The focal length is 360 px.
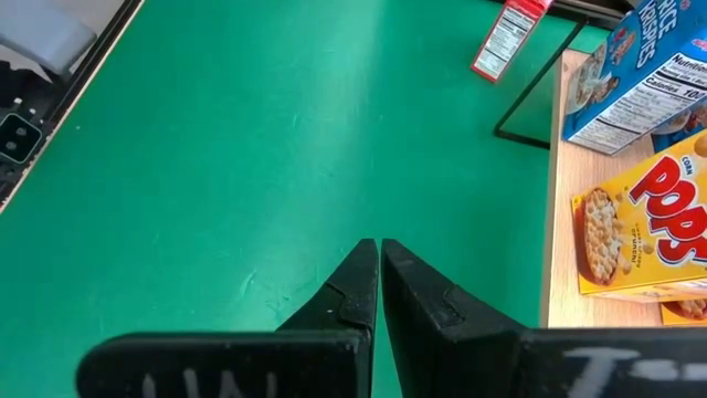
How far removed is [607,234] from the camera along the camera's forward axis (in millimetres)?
230

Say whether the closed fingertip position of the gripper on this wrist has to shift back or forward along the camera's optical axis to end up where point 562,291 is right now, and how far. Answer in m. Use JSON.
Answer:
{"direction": "forward", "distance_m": 0.136}

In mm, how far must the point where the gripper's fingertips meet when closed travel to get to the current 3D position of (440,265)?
305

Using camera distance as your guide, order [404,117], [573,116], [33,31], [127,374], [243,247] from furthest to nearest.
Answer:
1. [33,31]
2. [404,117]
3. [243,247]
4. [573,116]
5. [127,374]

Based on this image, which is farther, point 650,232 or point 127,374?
point 650,232

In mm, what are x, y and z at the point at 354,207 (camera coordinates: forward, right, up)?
(413, 2, -11)

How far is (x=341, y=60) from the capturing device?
0.494 metres

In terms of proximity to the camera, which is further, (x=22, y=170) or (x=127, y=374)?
(x=22, y=170)

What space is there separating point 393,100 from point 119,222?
1.161 feet

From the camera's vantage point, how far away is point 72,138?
415 millimetres

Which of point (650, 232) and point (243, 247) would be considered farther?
point (243, 247)

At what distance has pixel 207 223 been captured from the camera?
391 mm

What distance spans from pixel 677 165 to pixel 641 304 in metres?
0.110

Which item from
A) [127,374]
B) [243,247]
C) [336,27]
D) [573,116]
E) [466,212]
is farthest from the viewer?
[336,27]

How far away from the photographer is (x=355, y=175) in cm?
42.8

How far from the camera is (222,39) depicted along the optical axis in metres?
0.491

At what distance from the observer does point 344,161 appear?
43.3 centimetres

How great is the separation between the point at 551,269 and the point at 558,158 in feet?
0.301

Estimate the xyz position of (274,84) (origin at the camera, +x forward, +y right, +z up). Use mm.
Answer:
(469, -102, 147)

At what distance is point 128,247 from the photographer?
37.4 cm

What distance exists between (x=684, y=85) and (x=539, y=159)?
25.2cm

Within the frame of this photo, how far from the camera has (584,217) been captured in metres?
0.255

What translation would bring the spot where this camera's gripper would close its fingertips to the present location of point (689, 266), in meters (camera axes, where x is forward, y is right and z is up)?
(0.065, 0.154, -0.015)

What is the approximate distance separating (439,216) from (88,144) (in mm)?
415

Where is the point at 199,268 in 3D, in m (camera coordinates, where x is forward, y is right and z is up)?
(0.372, -0.159, -0.073)

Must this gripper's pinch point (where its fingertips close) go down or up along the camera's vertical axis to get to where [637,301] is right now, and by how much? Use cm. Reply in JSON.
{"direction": "down", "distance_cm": 5.1}

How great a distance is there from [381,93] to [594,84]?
0.259m
